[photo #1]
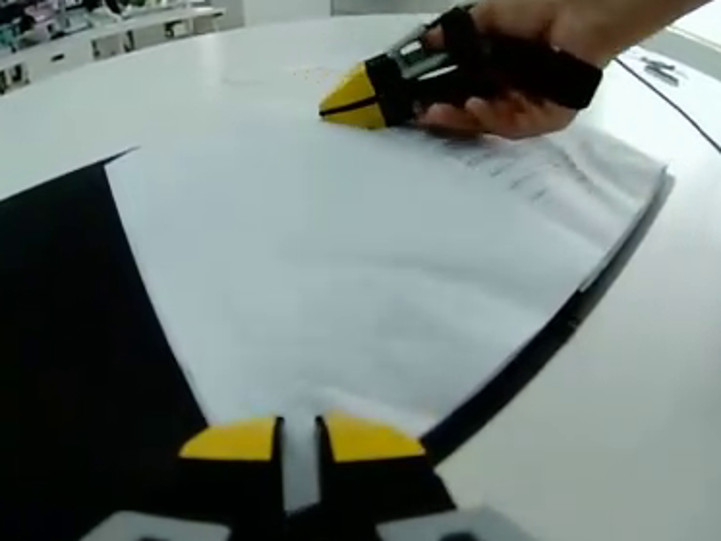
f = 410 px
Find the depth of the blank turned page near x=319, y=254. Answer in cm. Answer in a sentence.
As far as I can tell, the blank turned page near x=319, y=254 is 18.9 cm from the camera.
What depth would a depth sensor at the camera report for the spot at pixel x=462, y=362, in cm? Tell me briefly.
The spot at pixel x=462, y=362 sits 14.4 cm from the camera.
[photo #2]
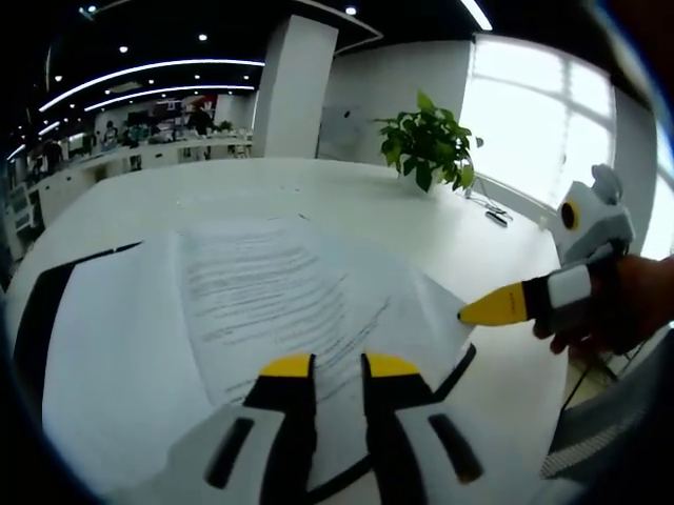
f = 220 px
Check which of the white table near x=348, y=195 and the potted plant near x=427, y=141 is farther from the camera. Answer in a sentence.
For the white table near x=348, y=195 versus the potted plant near x=427, y=141, the deeper object is the potted plant.
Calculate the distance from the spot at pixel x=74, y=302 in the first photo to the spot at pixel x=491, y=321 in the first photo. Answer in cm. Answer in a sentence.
The spot at pixel x=491, y=321 in the first photo lies at a distance from the spot at pixel x=74, y=302 in the first photo of about 19.0 cm.
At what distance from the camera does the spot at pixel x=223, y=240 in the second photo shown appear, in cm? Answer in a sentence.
Relative to the camera, the spot at pixel x=223, y=240 in the second photo shown sits at a depth of 23.6 cm.
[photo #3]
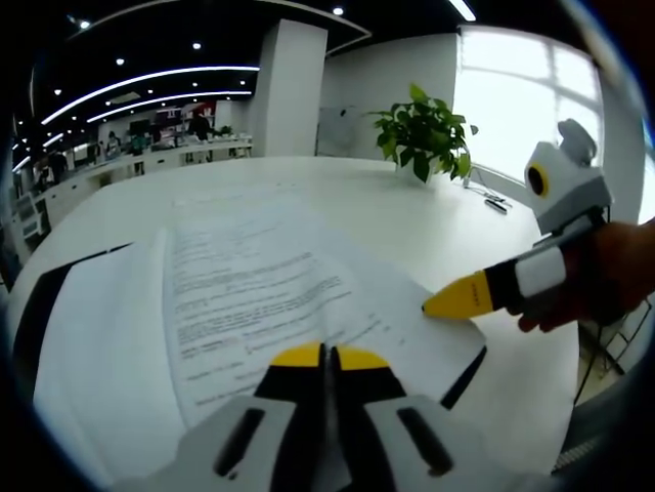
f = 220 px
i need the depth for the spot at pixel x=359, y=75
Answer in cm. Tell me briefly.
The spot at pixel x=359, y=75 sits 253.8 cm from the camera.
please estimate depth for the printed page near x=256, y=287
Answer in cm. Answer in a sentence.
The printed page near x=256, y=287 appears at a camera distance of 16.2 cm.
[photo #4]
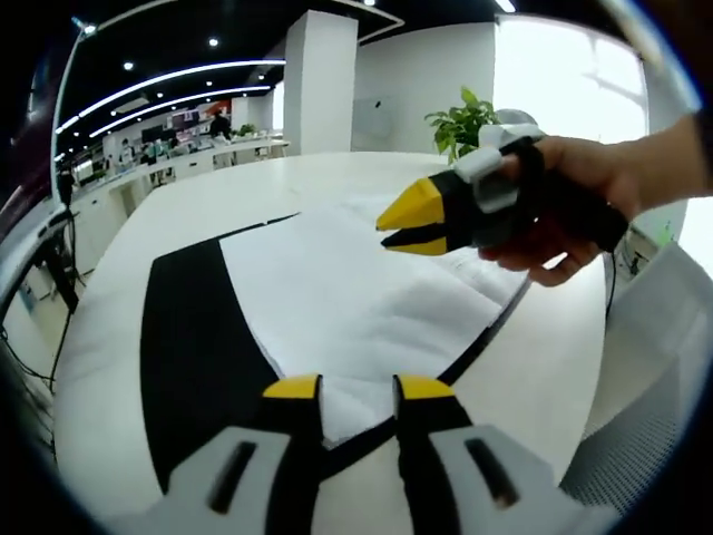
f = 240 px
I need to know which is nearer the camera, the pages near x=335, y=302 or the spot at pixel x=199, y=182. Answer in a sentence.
Between the pages near x=335, y=302 and the spot at pixel x=199, y=182, the one more in the foreground is the pages near x=335, y=302.
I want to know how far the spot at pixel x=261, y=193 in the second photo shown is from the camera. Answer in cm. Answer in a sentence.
The spot at pixel x=261, y=193 in the second photo shown sits 44.3 cm from the camera.
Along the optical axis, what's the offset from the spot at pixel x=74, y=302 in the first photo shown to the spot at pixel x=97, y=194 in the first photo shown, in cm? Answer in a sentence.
Measured from the camera, the spot at pixel x=97, y=194 in the first photo shown sits behind the spot at pixel x=74, y=302 in the first photo shown by 7.7 cm.
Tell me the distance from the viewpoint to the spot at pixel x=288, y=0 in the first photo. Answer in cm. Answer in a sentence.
The depth of the spot at pixel x=288, y=0 in the first photo is 241.2 cm.
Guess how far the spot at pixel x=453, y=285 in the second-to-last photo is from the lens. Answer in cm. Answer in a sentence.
The depth of the spot at pixel x=453, y=285 in the second-to-last photo is 11.8 cm.
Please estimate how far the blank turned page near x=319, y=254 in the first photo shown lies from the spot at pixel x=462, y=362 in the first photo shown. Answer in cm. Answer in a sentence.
A string stretched from the blank turned page near x=319, y=254 in the first photo shown to the spot at pixel x=462, y=362 in the first photo shown would measure 8.4 cm.
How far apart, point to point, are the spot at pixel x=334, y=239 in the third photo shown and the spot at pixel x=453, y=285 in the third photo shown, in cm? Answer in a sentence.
In the real scene, the spot at pixel x=334, y=239 in the third photo shown and the spot at pixel x=453, y=285 in the third photo shown are separated by 16.4 cm, point to point.
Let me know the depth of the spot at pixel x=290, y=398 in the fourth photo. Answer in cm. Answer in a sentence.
The depth of the spot at pixel x=290, y=398 in the fourth photo is 8.4 cm.
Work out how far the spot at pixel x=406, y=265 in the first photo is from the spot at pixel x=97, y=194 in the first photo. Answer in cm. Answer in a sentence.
Going straight from the spot at pixel x=406, y=265 in the first photo to the spot at pixel x=97, y=194 in the first photo covers 21.7 cm.
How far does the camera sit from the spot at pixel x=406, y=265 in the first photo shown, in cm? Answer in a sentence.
As far as I can tell, the spot at pixel x=406, y=265 in the first photo shown is 18.2 cm from the camera.
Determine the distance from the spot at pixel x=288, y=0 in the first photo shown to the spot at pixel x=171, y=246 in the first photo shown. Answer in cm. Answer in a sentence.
The Euclidean distance from the spot at pixel x=288, y=0 in the first photo shown to the spot at pixel x=171, y=246 in the first photo shown measures 294.8 cm.
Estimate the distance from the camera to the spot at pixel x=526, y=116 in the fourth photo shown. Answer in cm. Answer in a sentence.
The spot at pixel x=526, y=116 in the fourth photo shown has a depth from the camera of 14.4 cm.
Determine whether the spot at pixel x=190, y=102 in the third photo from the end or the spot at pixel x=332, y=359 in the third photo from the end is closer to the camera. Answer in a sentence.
Checking the spot at pixel x=190, y=102 in the third photo from the end against the spot at pixel x=332, y=359 in the third photo from the end, the one with less depth is the spot at pixel x=332, y=359 in the third photo from the end.
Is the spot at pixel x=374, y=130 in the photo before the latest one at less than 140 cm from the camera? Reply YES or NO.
NO
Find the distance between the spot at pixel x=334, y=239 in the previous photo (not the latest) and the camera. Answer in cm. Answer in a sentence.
The distance between the lens and the spot at pixel x=334, y=239 in the previous photo (not the latest) is 26.1 cm.
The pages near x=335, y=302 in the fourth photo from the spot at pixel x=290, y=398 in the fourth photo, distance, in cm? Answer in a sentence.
The real-world distance between the pages near x=335, y=302 in the fourth photo and the spot at pixel x=290, y=398 in the fourth photo is approximately 11.5 cm.
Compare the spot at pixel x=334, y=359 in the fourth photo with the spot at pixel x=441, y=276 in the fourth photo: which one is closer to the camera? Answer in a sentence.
Of the spot at pixel x=334, y=359 in the fourth photo and the spot at pixel x=441, y=276 in the fourth photo, the camera is closer to the spot at pixel x=334, y=359 in the fourth photo.
